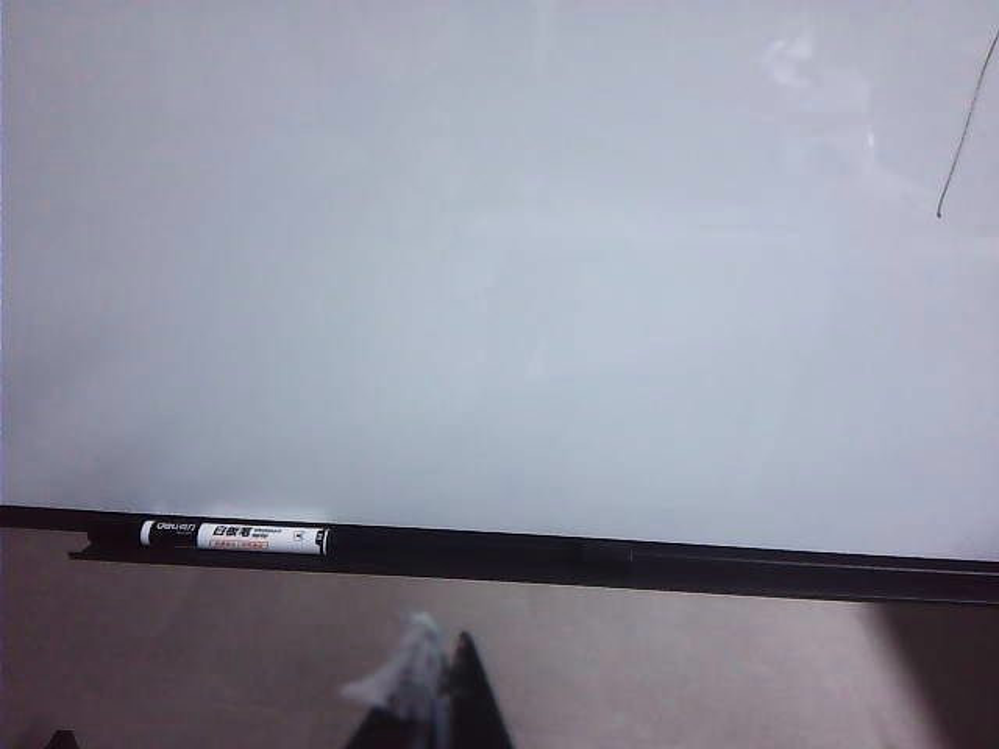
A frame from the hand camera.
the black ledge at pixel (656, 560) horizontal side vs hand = right
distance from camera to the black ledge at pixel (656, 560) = 456mm
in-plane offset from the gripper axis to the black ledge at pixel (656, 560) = 99mm to the right, then 245mm down
